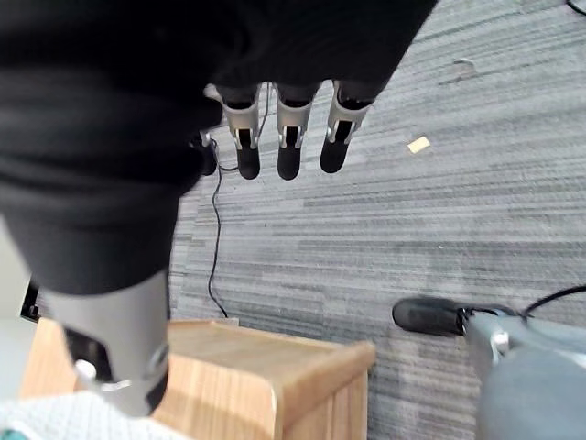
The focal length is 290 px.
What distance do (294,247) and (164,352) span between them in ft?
2.223

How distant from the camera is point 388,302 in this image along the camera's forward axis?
61.3 centimetres

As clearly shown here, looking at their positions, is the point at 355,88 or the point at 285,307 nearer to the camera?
the point at 355,88

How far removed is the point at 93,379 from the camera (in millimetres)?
75

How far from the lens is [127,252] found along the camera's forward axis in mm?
60

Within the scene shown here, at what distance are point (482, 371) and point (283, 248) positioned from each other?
52.8 cm

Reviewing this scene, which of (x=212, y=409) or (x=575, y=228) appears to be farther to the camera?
(x=575, y=228)

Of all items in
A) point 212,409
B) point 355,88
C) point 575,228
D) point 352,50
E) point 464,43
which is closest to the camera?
point 352,50

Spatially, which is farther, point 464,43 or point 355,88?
point 464,43

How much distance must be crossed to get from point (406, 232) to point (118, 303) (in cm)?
63.9

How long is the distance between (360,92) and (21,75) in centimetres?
10.3

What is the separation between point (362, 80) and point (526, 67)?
766 mm

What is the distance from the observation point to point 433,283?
58.2 centimetres

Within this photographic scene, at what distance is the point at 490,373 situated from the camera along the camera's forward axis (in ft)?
0.747

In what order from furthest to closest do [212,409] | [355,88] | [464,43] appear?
[464,43] > [212,409] > [355,88]

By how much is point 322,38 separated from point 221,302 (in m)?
0.832

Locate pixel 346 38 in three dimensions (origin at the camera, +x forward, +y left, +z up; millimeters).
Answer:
(68, -14, 47)

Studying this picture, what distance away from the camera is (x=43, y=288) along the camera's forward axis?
0.061 metres

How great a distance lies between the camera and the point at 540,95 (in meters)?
0.572

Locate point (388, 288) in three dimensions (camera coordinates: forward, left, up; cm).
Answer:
(62.0, -22.0, -11.2)

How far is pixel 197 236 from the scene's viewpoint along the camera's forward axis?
0.962 m

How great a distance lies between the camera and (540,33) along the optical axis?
59.8 cm

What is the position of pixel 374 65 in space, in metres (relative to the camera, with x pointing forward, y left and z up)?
(0.078, -0.024, 0.046)
